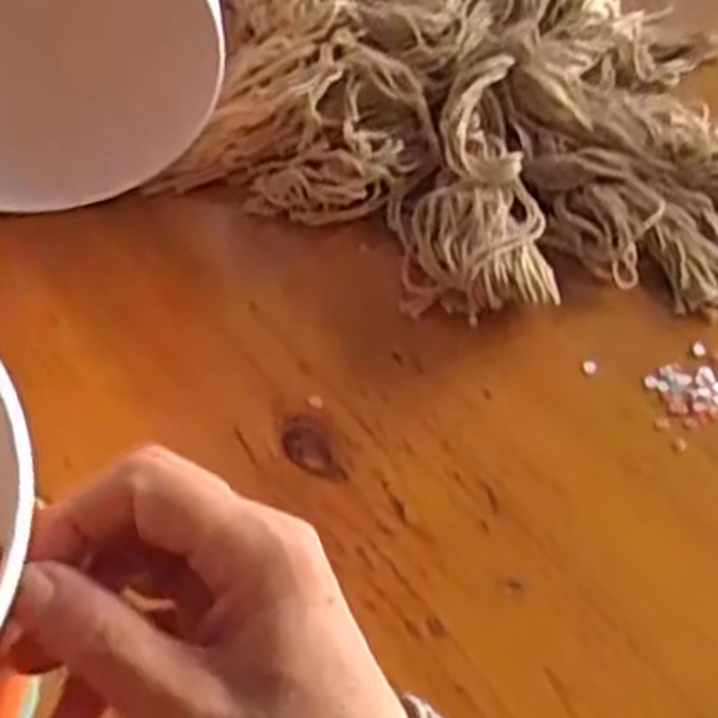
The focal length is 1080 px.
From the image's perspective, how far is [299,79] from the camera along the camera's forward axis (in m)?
0.494

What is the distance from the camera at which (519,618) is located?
1.294 ft

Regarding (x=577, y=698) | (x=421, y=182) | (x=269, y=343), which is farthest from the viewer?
(x=421, y=182)

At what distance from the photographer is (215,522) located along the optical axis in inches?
10.32

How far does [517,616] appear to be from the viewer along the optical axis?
1.294 feet

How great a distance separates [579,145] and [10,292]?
0.264 meters

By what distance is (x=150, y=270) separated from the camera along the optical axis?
0.480 meters

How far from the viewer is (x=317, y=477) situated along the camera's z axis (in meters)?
0.424

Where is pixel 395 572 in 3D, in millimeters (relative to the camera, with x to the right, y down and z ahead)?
(13, 80, 403)

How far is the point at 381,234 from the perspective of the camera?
49.6cm

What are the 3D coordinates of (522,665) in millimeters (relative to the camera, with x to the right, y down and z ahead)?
(58, 109, 385)

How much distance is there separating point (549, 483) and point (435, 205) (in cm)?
13.6

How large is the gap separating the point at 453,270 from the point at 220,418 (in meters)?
0.117

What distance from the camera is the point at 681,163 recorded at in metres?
0.498

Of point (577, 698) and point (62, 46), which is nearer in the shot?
point (577, 698)

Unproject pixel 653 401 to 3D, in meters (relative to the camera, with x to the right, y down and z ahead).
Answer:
(0.122, 0.018, 0.449)

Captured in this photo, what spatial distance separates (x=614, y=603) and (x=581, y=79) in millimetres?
266

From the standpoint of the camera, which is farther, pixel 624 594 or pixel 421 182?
pixel 421 182

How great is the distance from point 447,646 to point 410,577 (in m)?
0.029

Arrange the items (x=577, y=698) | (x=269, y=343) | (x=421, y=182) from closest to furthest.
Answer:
1. (x=577, y=698)
2. (x=269, y=343)
3. (x=421, y=182)

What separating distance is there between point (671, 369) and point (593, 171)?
0.100 m

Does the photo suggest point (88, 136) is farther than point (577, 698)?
Yes

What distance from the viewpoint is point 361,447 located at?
431 mm
